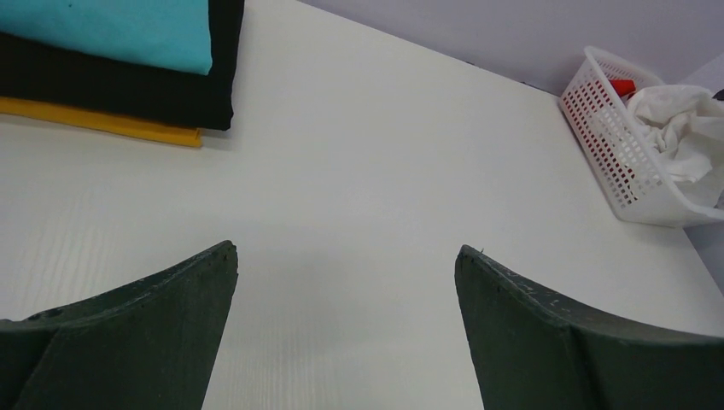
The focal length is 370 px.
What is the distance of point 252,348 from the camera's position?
278 mm

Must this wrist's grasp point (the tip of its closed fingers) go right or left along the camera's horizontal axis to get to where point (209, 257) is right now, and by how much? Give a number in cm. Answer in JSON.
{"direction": "left", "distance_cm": 4.4}

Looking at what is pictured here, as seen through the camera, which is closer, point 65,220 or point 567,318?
point 567,318

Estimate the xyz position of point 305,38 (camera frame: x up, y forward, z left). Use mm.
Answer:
(227, 492, 75)

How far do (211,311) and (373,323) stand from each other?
227mm

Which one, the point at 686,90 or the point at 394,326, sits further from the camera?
the point at 686,90

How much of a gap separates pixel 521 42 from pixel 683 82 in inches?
16.27

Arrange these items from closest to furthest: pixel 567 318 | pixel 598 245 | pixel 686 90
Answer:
pixel 567 318 → pixel 598 245 → pixel 686 90

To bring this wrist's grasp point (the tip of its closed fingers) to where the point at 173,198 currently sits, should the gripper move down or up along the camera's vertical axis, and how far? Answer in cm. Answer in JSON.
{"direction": "up", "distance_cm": 2.5}

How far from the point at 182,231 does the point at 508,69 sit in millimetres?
654

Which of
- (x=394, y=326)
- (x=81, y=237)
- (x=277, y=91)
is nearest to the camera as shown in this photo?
(x=81, y=237)

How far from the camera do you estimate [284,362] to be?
283 millimetres

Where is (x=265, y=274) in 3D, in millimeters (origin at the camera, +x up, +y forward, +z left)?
(-57, 311, 81)

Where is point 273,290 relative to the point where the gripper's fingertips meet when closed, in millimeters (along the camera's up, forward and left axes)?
(-52, 158, 67)

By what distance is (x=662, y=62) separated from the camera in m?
0.735

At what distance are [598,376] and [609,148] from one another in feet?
2.278

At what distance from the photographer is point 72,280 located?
0.252 m

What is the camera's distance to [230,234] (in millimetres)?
315

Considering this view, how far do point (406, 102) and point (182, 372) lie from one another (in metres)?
0.471

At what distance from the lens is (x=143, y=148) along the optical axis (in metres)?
0.321

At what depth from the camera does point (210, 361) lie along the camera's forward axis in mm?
123

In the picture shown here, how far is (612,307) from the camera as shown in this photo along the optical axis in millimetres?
486

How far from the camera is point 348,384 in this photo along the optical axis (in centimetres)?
29.4

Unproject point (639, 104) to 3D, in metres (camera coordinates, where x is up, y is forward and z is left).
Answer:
(0.188, 0.667, -0.510)

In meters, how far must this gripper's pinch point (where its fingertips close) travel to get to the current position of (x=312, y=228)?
0.206

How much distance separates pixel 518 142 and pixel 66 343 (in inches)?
24.64

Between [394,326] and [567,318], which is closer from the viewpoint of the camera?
[567,318]
